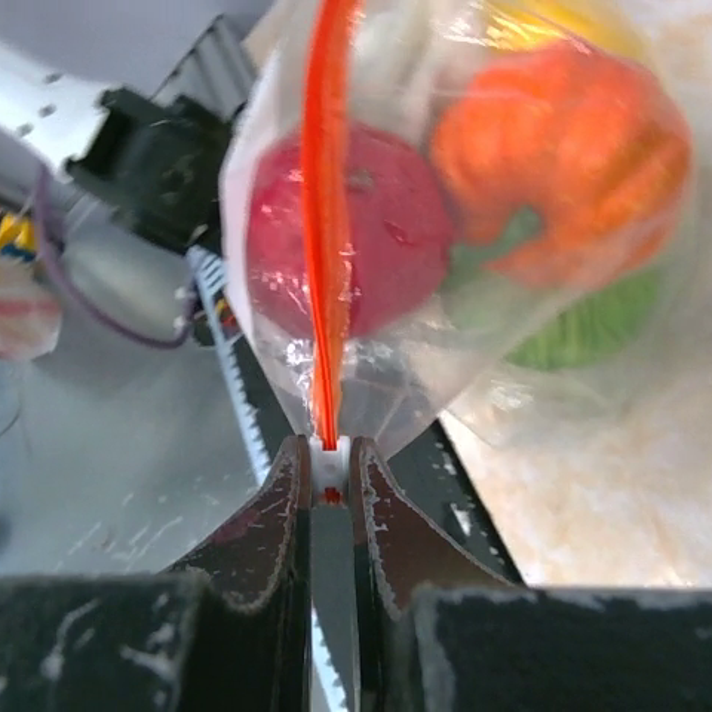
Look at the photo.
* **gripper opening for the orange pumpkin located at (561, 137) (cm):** 7.0
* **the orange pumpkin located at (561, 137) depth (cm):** 18.2
